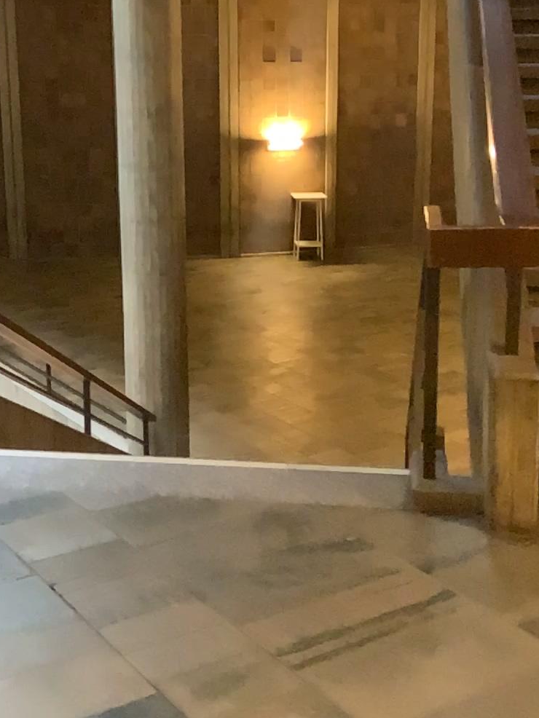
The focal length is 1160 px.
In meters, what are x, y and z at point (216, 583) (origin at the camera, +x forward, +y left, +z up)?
(3.23, 0.15, -0.62)

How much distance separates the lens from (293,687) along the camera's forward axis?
274 cm

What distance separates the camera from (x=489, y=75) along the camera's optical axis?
4.00 meters

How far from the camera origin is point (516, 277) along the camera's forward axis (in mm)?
3518

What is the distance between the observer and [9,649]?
2873 mm

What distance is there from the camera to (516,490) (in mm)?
3510

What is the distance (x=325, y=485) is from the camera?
3937 millimetres

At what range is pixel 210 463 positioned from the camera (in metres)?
4.17

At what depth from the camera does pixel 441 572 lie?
3.30 m

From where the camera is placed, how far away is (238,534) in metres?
3.56
